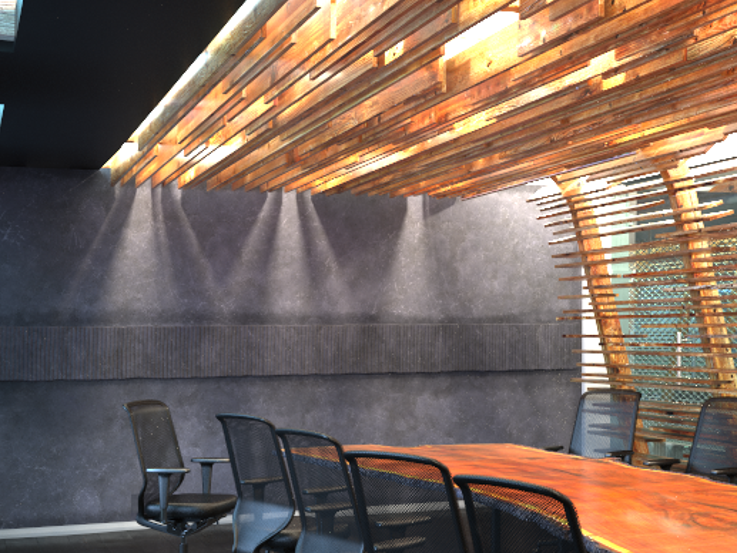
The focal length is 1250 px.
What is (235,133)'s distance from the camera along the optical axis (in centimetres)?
823

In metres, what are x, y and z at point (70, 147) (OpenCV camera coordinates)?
(-2.26, -0.99, 9.72)

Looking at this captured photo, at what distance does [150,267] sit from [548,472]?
192 inches

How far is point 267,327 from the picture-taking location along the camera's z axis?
1172 cm

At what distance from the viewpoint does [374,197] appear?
12.1 metres

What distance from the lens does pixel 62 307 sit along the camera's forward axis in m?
11.2

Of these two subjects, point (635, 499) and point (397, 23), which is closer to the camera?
point (397, 23)

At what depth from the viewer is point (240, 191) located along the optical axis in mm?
11704

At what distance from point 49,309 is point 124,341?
690 millimetres

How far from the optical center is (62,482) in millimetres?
11192

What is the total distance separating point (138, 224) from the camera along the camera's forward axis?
450 inches

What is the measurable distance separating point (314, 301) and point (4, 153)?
10.4ft

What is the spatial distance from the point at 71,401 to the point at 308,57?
19.9 feet

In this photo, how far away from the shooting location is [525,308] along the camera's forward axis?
493 inches

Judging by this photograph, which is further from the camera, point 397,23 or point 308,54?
point 308,54

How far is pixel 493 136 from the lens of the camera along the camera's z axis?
838cm

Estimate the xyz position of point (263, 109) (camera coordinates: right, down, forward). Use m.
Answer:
(-0.63, -0.98, 7.46)

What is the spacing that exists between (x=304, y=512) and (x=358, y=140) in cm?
293

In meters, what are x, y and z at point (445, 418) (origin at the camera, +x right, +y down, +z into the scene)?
(0.73, 1.29, 12.22)

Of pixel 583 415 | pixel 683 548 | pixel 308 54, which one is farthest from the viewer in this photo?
pixel 583 415

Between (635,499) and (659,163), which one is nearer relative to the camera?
(635,499)

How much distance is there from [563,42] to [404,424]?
275 inches

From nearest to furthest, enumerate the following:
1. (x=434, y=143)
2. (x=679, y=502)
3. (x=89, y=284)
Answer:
(x=679, y=502) → (x=434, y=143) → (x=89, y=284)
